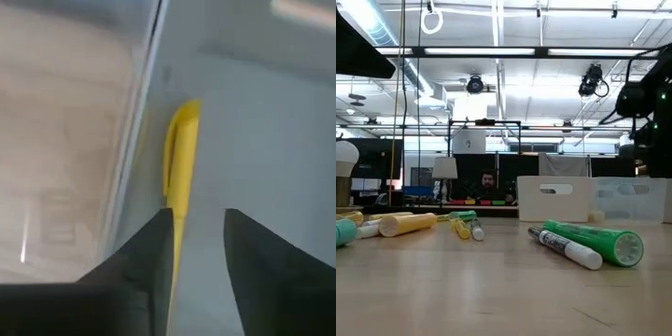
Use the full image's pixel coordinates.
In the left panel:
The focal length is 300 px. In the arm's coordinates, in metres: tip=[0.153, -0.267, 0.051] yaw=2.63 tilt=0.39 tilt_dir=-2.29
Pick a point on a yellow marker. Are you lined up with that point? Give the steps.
Yellow marker: pixel (181, 153)
Spot straight below the gripper: (181, 205)
Offset right in the image ≈ -0.002 m
Offset up in the image ≈ 0.029 m
Image right, in the arm's axes = (cos(yaw), sin(yaw)) = (cos(2.63), sin(2.63)) = (-0.872, 0.490)
Image up, in the arm's axes = (-sin(yaw), cos(yaw)) = (-0.490, -0.872)
Move = offset right × image right + offset up × image up = -0.002 × (-0.872, 0.490) + 0.029 × (-0.490, -0.872) = (-0.012, -0.026) m
Goal = tip + move = (0.153, -0.267) + (-0.012, -0.026) = (0.141, -0.293) m
Distance to move = √((-0.012)² + (-0.026)²) = 0.029 m
Lined up (within 0.02 m)? 0.029 ≥ 0.02, so no
